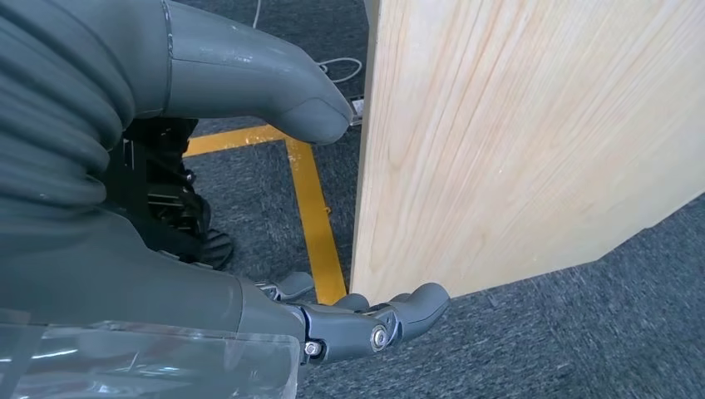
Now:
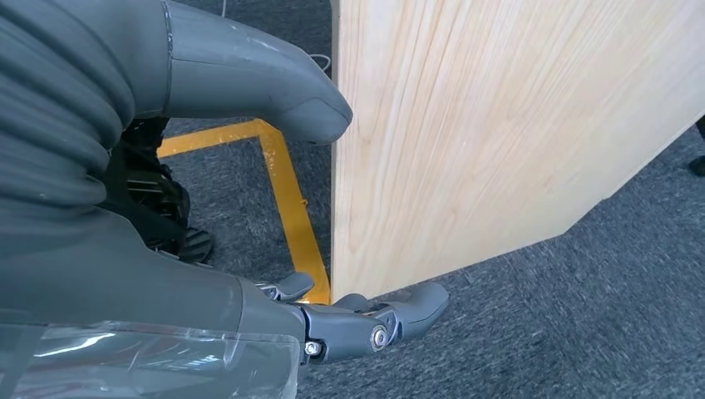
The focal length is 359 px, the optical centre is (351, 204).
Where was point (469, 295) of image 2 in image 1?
[492, 319]
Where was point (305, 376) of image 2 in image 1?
[316, 390]
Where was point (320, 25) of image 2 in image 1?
[353, 28]
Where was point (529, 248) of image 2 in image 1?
[558, 272]
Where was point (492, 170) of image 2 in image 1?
[528, 198]
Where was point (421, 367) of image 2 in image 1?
[437, 391]
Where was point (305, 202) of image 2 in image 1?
[328, 210]
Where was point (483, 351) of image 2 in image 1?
[503, 379]
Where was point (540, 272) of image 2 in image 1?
[570, 299]
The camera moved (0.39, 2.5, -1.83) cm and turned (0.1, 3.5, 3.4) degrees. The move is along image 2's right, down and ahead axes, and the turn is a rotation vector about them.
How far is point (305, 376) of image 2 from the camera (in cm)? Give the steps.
Same point in image 1: (316, 390)
Lens distortion: small
With the camera's turn undone = (316, 390) rotated by (-0.1, -3.5, -3.4) degrees = (305, 395)
Shift in y = 395 - 376 = 19 px
Pixels from centre = 395 - 204 = 191 px
Depth = (focal length * move down - pixels from centre * move ahead) / shift = (359 * 2.5 - 191 * (-1.83)) / 19 = (897.5 - (-349.53)) / 19 = 1247.03 / 19 = 65.6 cm
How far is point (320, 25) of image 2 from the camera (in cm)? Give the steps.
Same point in image 1: (353, 28)
Lens distortion: small
With the camera's turn undone = (353, 28) rotated by (-0.1, -3.5, -3.4) degrees = (321, 29)
Shift in y = 29 - 25 = 4 px, too small to triangulate
Depth by eye ~ 125.0 cm
